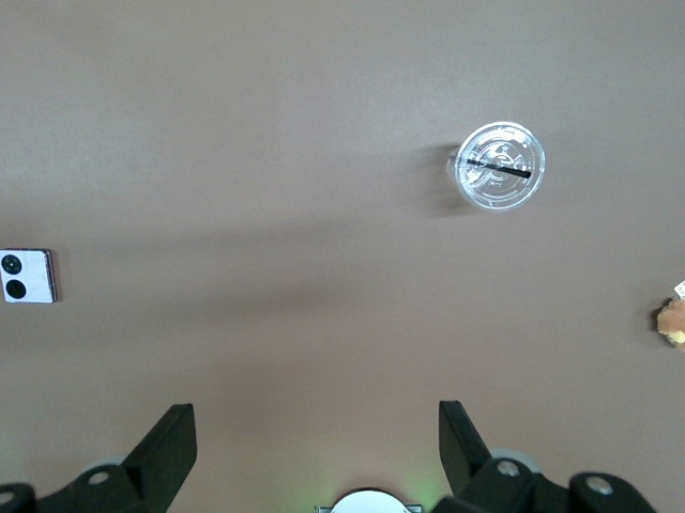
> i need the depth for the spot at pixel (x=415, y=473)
69.8cm
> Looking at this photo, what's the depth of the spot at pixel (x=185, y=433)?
14.1cm
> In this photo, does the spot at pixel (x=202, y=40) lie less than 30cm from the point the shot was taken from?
no
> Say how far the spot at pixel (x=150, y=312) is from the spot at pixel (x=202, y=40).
41.5cm
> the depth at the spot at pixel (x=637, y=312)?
61.8cm
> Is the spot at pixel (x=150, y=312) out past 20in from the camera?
yes
